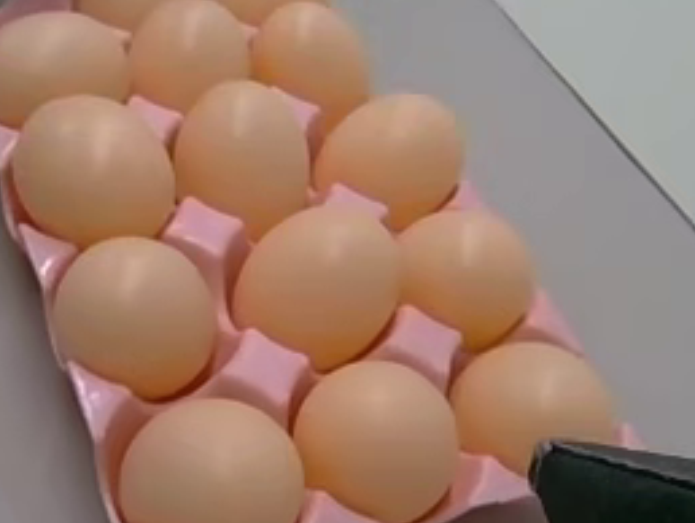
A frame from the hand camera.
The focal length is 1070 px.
sensor-to-spot at pixel (440, 200) distance (mm) = 331
the spot at pixel (241, 149) distance to camera (mm) = 297
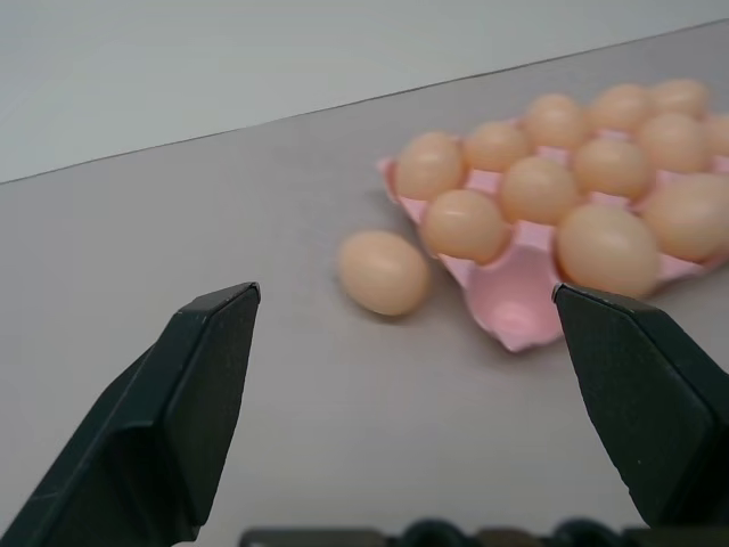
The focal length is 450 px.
sensor-to-spot at pixel (3, 201) distance (mm) = 281
the spot at pixel (281, 241) distance to camera (mm) = 253
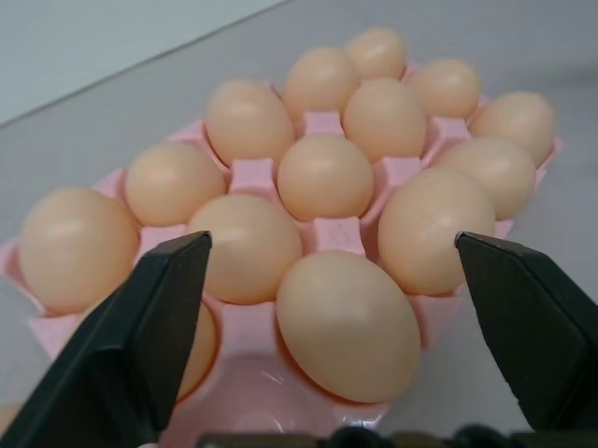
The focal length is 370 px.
sensor-to-spot at pixel (365, 343) distance (mm) = 102
the spot at pixel (488, 249) distance to camera (mm) = 88
